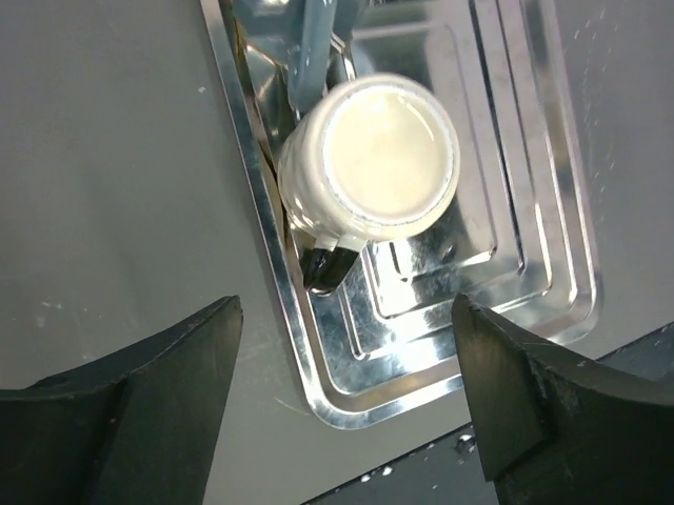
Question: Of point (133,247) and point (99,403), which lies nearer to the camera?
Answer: point (99,403)

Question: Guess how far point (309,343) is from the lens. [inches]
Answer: 10.8

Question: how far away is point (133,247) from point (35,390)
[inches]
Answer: 7.7

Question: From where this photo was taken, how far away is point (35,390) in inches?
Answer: 2.7

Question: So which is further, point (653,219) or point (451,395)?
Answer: point (653,219)

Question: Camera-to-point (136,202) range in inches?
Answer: 9.7

